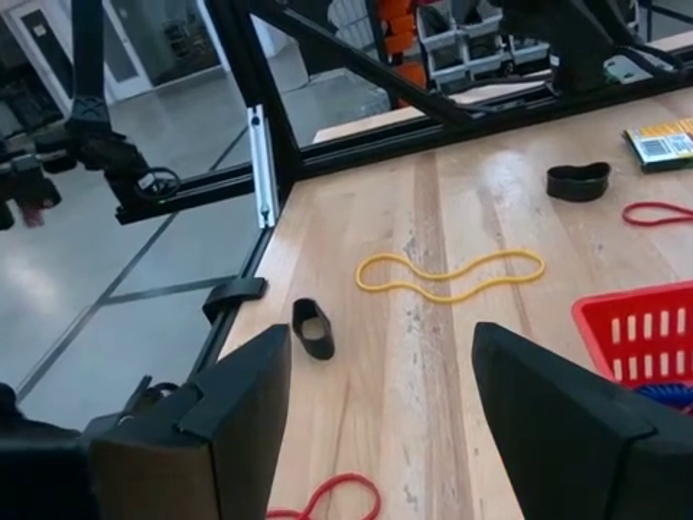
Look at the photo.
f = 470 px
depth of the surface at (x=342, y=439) 27.3 centimeters.
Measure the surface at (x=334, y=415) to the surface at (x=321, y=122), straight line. 308.3 centimeters.
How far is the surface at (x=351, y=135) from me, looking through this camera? 64.1 centimeters.
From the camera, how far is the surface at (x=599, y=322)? 22.7 centimeters.
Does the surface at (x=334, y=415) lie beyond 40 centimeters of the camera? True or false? False.
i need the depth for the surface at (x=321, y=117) 324.6 centimeters.
